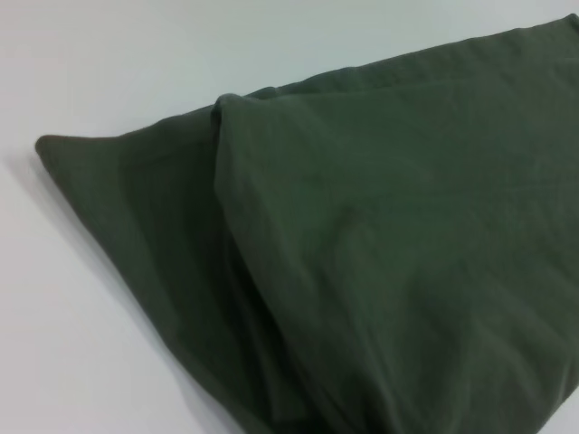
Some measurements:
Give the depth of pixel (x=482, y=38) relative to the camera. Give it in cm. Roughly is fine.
46
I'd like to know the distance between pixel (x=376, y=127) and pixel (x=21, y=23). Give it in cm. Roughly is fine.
21
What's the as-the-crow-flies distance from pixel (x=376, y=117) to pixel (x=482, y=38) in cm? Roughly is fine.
17
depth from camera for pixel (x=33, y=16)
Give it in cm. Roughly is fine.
31
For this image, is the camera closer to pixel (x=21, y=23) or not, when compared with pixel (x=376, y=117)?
yep
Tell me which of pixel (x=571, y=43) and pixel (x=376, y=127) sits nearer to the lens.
pixel (x=376, y=127)
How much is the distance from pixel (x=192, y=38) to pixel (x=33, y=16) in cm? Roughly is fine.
9
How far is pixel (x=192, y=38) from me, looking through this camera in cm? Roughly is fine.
34
